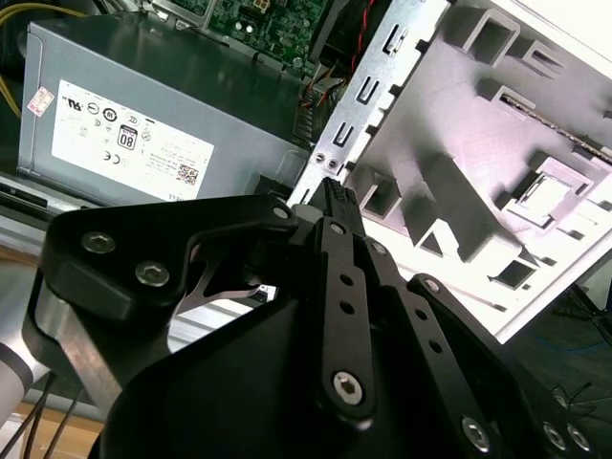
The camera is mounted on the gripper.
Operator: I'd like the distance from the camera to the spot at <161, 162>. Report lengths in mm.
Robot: 199 mm
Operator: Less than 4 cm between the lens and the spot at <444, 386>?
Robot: nope
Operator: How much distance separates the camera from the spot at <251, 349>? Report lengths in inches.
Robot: 2.8 in
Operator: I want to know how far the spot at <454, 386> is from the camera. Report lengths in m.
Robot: 0.073 m
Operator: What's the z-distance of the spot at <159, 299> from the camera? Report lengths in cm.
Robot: 7.0 cm
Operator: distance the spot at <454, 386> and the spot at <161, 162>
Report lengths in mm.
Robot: 177 mm
